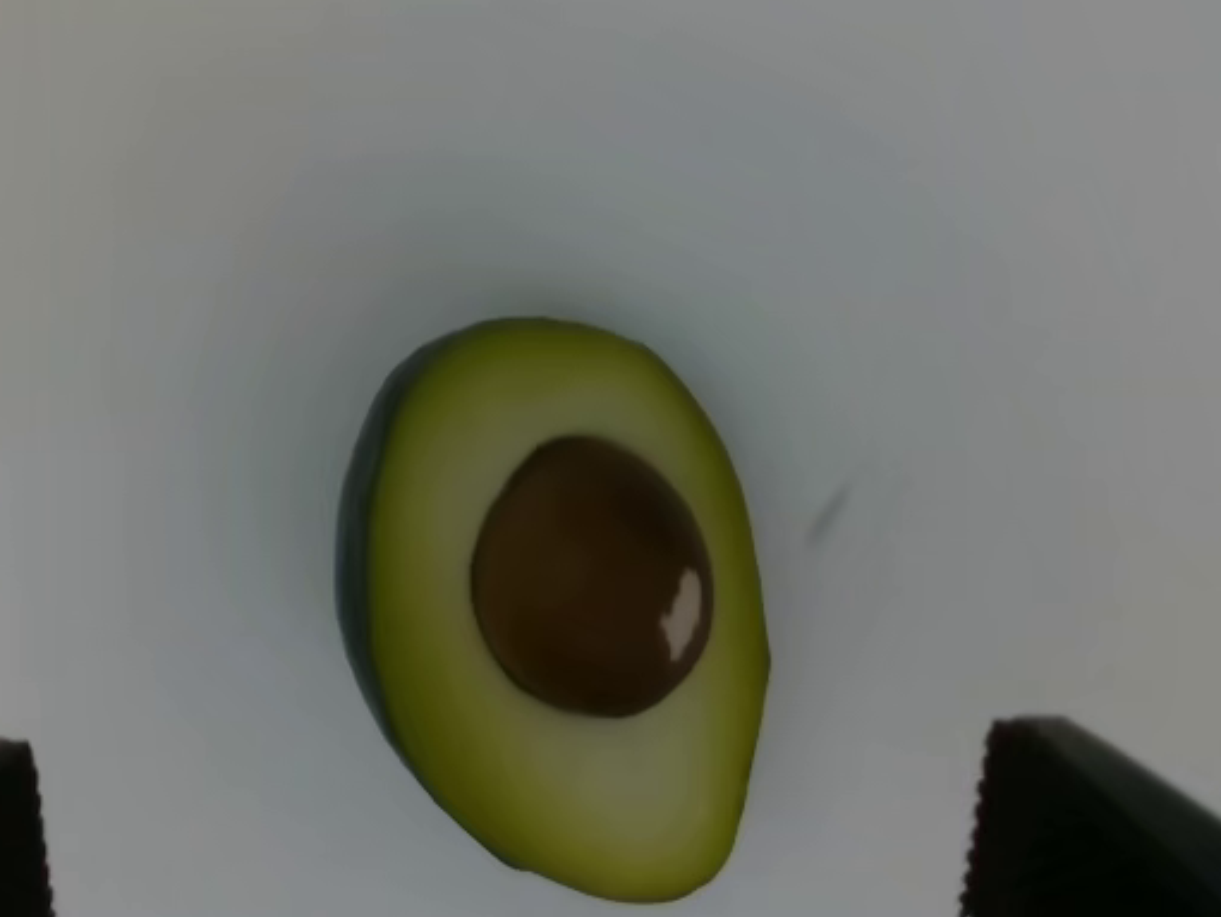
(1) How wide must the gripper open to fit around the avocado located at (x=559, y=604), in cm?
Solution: approx. 6.4 centimeters
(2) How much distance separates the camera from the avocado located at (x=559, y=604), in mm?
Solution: approx. 196 millimeters
